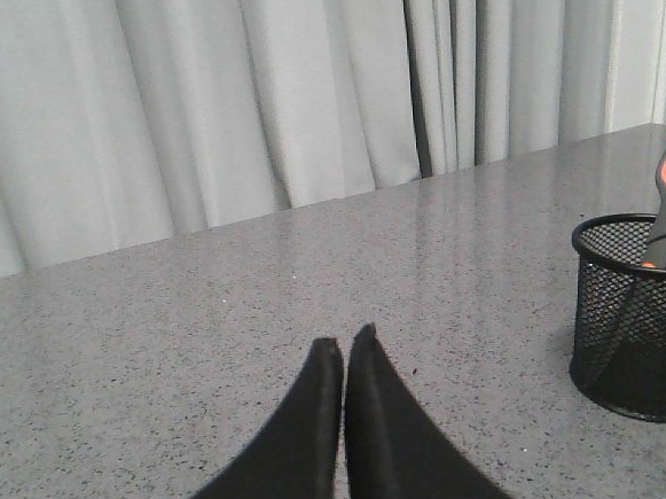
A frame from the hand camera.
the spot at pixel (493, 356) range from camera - 40.3 centimeters
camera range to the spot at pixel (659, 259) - 32.7 centimeters
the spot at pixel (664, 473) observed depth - 29.9 centimeters
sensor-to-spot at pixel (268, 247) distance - 62.1 centimeters
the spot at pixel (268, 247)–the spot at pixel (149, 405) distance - 26.5 centimeters
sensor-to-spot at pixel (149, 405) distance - 38.3 centimeters
